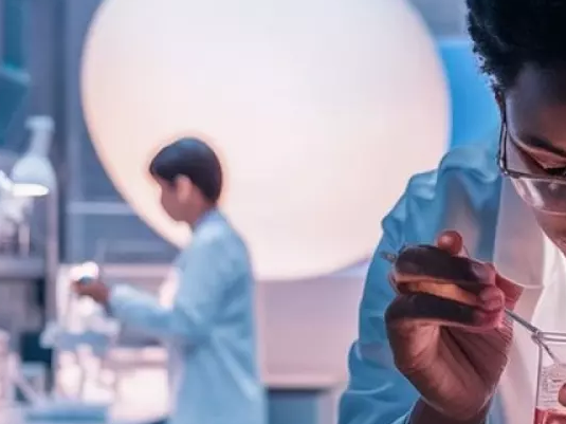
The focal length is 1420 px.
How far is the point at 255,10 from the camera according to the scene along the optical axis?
4.40m

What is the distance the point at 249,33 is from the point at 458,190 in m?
2.75

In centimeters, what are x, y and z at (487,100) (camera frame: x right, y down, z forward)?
(69, -38, 480)

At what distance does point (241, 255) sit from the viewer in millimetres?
4714

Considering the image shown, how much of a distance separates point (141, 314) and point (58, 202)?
12.4 feet

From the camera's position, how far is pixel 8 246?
25.5 ft

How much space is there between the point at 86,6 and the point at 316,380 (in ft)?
8.93

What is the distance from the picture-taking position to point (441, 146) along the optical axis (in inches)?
172

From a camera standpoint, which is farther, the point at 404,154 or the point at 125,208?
the point at 125,208

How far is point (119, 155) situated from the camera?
4837mm

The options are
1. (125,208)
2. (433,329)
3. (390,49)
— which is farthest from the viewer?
(125,208)

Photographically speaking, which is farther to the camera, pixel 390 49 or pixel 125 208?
pixel 125 208

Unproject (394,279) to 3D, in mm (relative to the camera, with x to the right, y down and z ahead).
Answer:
(97, 59, 1240)

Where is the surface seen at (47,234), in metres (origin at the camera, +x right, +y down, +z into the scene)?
(-1.35, 0.13, 8.29)

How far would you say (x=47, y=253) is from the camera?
8.29 metres

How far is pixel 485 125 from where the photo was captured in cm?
482

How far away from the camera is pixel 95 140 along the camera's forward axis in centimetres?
491

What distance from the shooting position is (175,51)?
4499 mm

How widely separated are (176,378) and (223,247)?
1.58 feet

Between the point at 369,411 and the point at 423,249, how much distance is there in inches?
16.2

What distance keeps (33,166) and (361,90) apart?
1024 mm

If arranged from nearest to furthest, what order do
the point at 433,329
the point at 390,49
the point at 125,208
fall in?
the point at 433,329, the point at 390,49, the point at 125,208

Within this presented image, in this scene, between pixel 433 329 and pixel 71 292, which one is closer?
pixel 433 329
